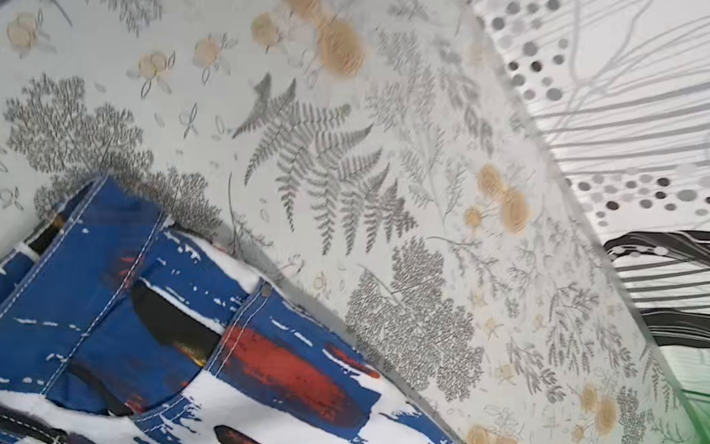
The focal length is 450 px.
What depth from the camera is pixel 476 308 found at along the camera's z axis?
1.354 feet

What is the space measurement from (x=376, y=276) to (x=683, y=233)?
1.120 feet

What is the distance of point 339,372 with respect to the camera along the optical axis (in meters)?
0.318

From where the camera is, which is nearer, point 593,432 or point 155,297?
point 155,297

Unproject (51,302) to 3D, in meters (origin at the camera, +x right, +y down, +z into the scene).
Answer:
(-0.159, 0.040, 0.226)

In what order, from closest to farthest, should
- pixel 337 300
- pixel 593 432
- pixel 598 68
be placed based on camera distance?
pixel 337 300
pixel 598 68
pixel 593 432

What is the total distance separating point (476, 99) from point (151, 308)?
32.5cm

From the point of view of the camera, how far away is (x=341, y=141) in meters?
0.344

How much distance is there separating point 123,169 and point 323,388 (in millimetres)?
186

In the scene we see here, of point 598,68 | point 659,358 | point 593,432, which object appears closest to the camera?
point 598,68

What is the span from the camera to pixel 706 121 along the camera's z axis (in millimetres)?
391

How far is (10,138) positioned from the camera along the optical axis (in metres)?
0.232

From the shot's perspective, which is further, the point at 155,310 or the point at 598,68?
the point at 598,68

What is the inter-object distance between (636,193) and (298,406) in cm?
39.5

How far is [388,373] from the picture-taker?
355 mm

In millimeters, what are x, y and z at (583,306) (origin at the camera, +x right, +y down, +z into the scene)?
(253, 91, 504)

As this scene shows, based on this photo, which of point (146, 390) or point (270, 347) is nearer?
point (146, 390)

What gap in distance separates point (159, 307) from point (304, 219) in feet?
0.373

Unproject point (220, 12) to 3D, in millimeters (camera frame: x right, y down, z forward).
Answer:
(-88, -125, 301)

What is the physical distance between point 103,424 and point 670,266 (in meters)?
0.564

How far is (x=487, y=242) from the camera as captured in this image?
0.426 m

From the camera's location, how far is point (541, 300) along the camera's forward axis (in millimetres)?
465

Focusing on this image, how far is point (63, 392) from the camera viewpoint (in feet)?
0.751
